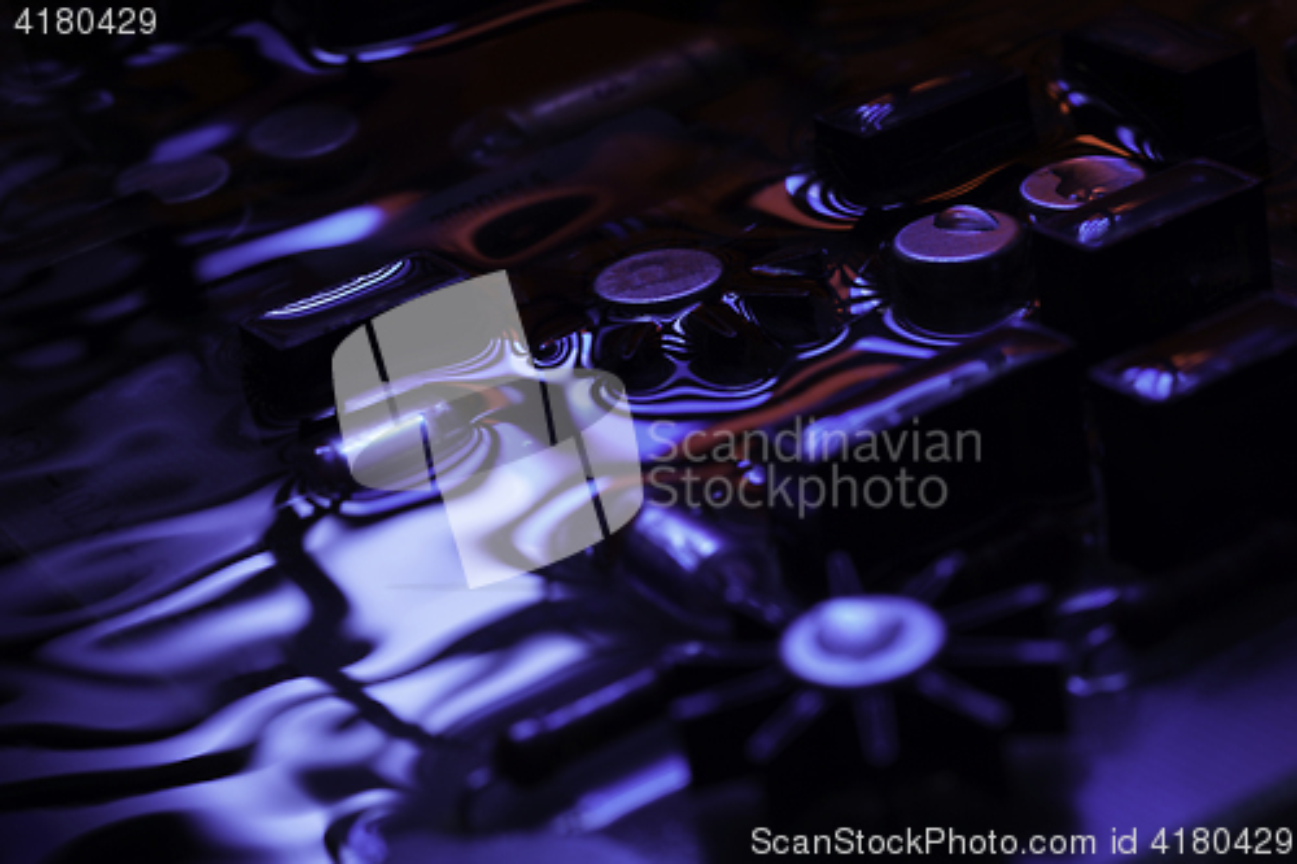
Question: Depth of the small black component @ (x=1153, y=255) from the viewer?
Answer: 5.0 inches.

